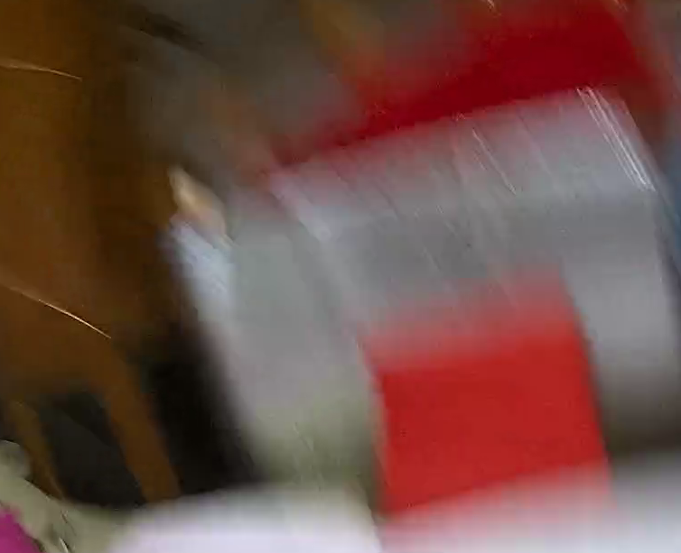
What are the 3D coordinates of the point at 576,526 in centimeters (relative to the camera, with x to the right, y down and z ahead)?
(31.0, 32.5, 63.2)

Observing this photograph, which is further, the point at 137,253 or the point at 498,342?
the point at 137,253

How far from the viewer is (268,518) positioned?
2.654ft

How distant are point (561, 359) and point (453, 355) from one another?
19.5 centimetres

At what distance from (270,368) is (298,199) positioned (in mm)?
367

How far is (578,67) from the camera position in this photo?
92.7 centimetres

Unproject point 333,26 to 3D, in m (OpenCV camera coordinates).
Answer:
(-0.042, -0.546, 1.124)

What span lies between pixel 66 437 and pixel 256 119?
0.807 meters

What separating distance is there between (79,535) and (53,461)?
29.5cm

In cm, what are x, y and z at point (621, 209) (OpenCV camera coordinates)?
(49.6, -14.5, 92.2)

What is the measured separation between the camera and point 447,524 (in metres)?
0.741

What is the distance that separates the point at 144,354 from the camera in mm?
1127

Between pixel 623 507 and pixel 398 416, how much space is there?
17.43 inches

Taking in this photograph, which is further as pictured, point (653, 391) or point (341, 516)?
point (653, 391)

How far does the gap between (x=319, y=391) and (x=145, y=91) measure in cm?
84.4

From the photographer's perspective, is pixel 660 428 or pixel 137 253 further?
pixel 137 253

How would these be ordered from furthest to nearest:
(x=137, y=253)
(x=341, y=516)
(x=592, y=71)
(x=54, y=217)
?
(x=137, y=253)
(x=54, y=217)
(x=592, y=71)
(x=341, y=516)

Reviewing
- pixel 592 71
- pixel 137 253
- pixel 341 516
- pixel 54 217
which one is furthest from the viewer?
pixel 137 253

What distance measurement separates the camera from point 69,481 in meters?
1.167

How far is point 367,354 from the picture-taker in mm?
1125

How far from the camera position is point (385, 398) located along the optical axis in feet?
3.327

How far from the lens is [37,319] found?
109.9cm

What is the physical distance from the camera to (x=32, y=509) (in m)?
0.955
